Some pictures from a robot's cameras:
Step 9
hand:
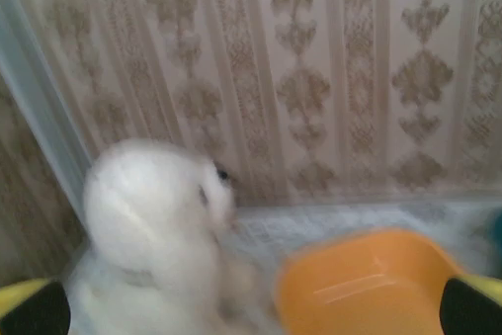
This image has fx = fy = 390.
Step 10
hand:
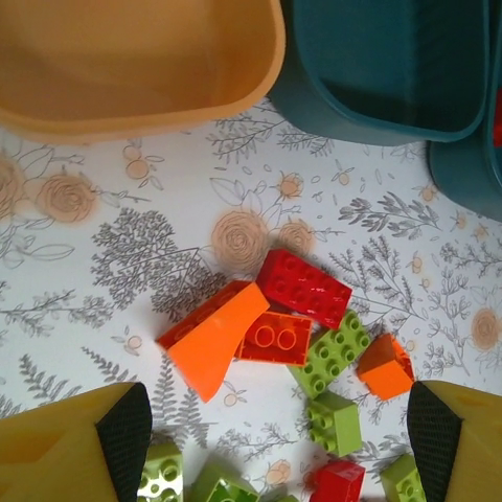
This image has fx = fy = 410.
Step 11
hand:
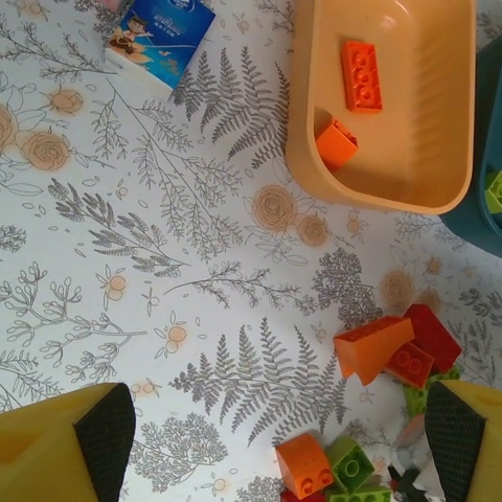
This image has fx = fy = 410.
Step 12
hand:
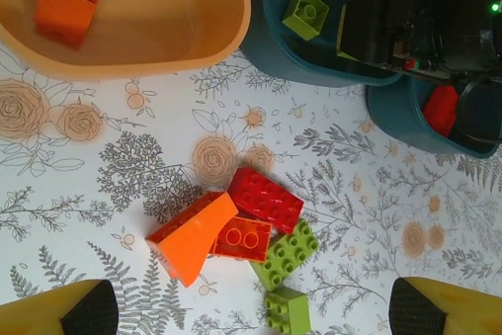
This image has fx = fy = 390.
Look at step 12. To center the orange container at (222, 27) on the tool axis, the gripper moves 0.019 metres left and 0.034 metres up.
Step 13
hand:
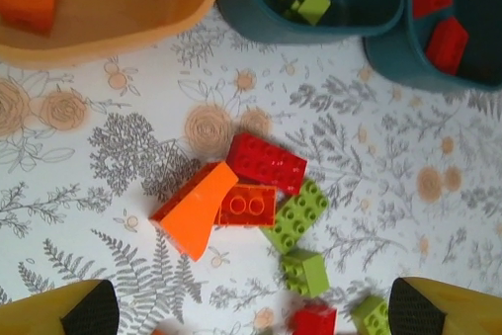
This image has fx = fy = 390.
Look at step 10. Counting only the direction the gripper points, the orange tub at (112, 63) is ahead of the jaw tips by 0.188 metres.
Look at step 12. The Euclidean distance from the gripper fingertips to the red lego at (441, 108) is 0.417 metres.
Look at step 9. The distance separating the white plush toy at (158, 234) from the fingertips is 0.204 metres.
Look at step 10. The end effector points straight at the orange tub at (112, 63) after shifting 0.094 metres left and 0.068 metres up.
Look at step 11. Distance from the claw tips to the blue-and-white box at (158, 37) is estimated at 0.283 metres.
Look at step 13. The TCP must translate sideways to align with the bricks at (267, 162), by 0.015 metres right.
